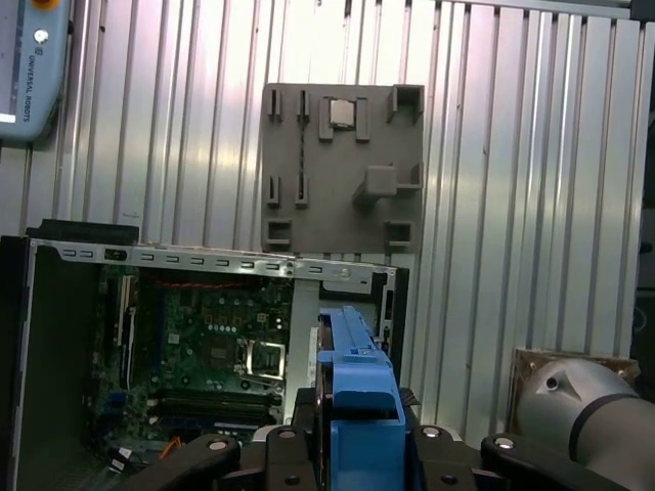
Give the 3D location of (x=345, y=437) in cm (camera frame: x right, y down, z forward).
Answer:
(0.6, 5.5, 11.9)

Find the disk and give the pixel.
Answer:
[358, 408]

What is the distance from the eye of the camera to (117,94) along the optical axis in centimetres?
52.9

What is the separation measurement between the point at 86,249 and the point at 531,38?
0.595m

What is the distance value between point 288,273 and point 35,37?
44.3 centimetres

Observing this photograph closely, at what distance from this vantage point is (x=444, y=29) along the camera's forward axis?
0.539 metres

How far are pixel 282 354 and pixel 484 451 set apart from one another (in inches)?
15.90

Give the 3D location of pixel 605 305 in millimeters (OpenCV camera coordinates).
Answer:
(376, 72, 540)

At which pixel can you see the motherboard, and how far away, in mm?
[205, 327], 513 mm

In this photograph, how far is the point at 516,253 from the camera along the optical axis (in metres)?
0.539

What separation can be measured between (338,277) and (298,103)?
26.3 cm

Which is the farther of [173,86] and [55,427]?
[173,86]

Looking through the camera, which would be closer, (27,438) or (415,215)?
(27,438)

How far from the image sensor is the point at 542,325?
53.9cm

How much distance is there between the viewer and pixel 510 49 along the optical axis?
1.771 ft

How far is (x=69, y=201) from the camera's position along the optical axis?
528mm

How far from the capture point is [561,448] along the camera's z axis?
458mm

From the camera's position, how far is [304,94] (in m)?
0.515

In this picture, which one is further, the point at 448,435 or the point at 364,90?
the point at 364,90
